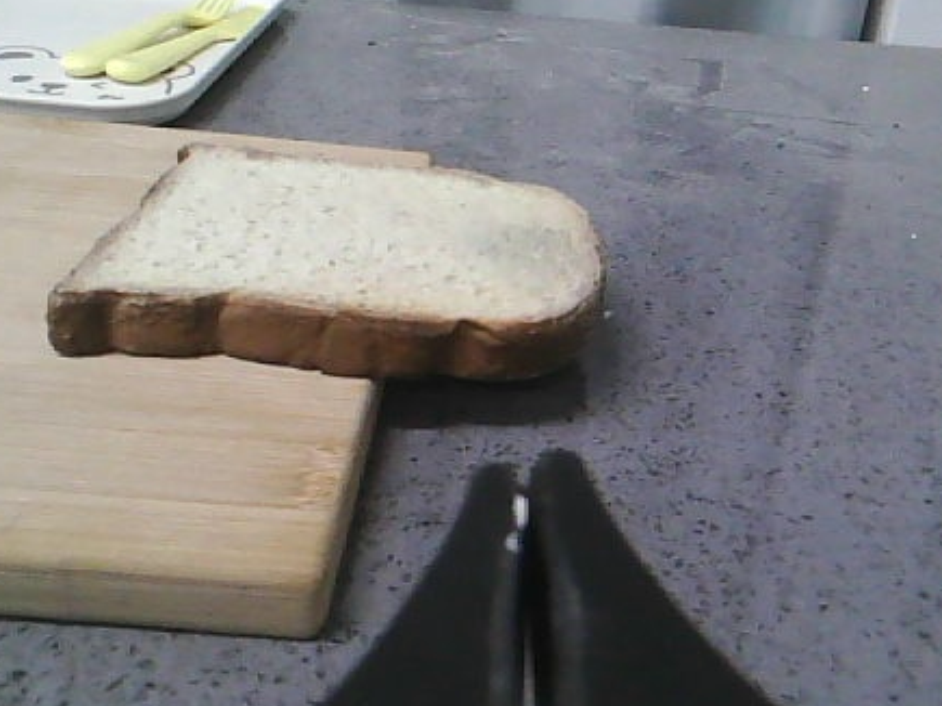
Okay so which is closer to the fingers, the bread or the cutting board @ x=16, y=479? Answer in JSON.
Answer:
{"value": "cutting board"}
